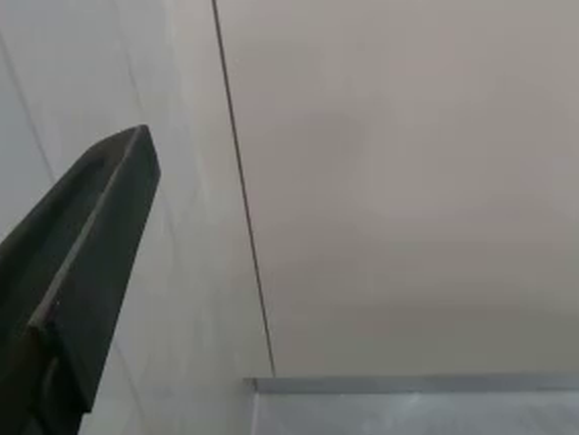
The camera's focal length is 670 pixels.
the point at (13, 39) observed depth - 25.0 cm.
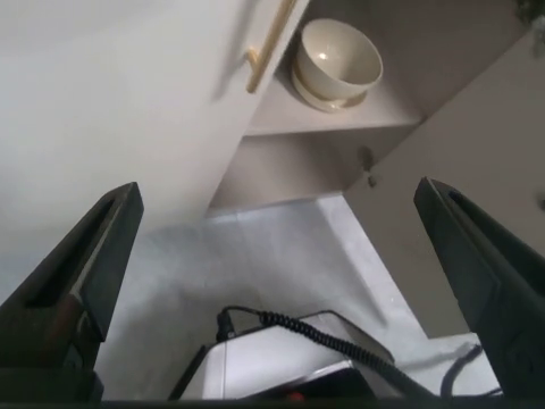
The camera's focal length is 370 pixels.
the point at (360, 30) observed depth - 75.8 cm.
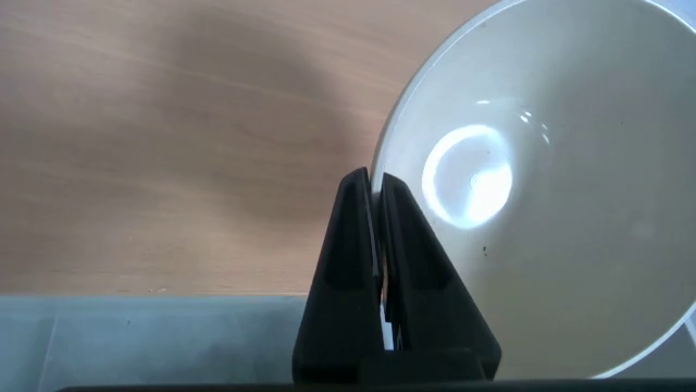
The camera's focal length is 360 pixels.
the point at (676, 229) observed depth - 14.9 cm.
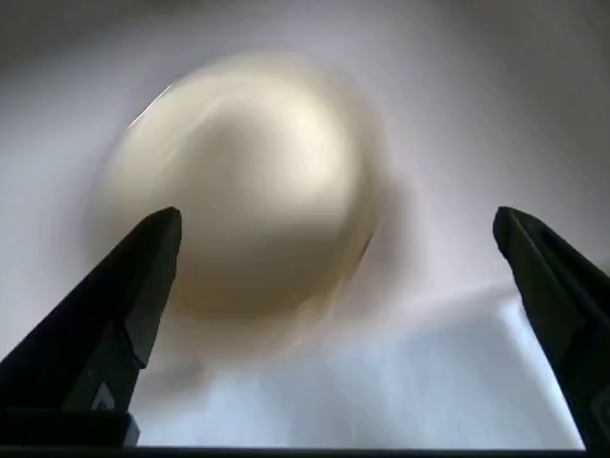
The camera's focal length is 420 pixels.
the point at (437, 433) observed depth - 54.2 cm.
